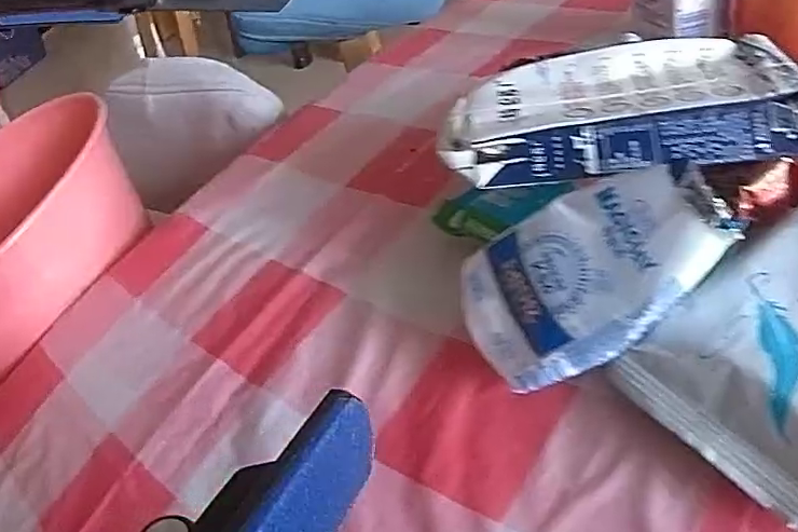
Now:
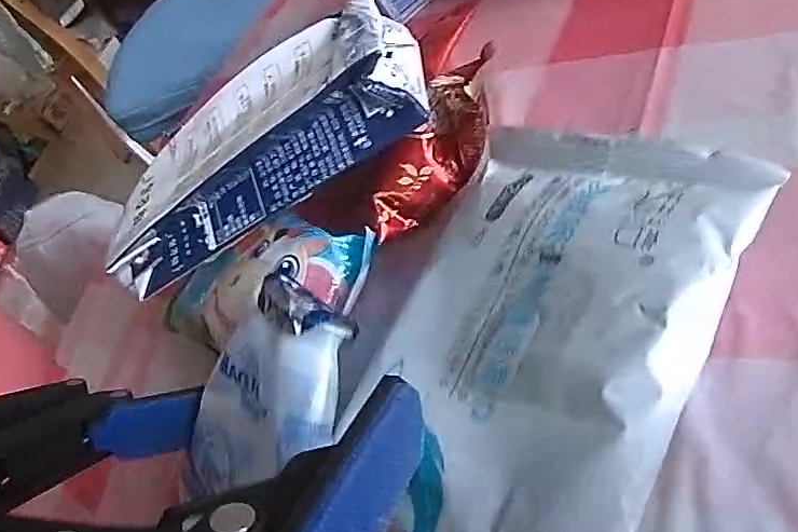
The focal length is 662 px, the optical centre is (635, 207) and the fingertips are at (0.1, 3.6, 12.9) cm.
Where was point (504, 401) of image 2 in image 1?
out of view
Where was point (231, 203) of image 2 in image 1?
[623, 143]
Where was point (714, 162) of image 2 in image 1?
out of view
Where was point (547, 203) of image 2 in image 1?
out of view
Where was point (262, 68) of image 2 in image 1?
[662, 49]
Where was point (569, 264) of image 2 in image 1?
out of view
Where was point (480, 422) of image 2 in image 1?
out of view
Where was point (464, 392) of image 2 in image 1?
out of view
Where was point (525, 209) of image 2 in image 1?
out of view
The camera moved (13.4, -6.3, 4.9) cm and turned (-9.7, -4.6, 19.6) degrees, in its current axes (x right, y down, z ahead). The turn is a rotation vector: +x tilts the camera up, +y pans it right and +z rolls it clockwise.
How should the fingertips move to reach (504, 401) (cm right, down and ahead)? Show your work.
Same point in image 1: out of view, so can't triangulate
Estimated depth ≈ 14.3 cm
Right of the camera ≈ -3.0 cm
Down from the camera ≈ 4.4 cm
From the fingertips = (right, down, depth) - fingertips = (-3.0, 4.4, 14.3) - (0.1, 3.6, 12.9) = (-3.1, 0.8, 1.4) cm
Would the fingertips close on that exact spot? maybe
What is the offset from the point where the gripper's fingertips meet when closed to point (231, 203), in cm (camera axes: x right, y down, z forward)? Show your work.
Same point in image 1: (623, 143)
Lens distortion: too large to triangulate
Estimated depth ≈ 18.8 cm
Right of the camera ≈ -13.3 cm
Down from the camera ≈ -0.1 cm
From the fingertips = (right, down, depth) - fingertips = (-13.3, -0.1, 18.8) - (0.1, 3.6, 12.9) = (-13.4, -3.7, 5.9) cm
Would the fingertips close on that exact spot? no
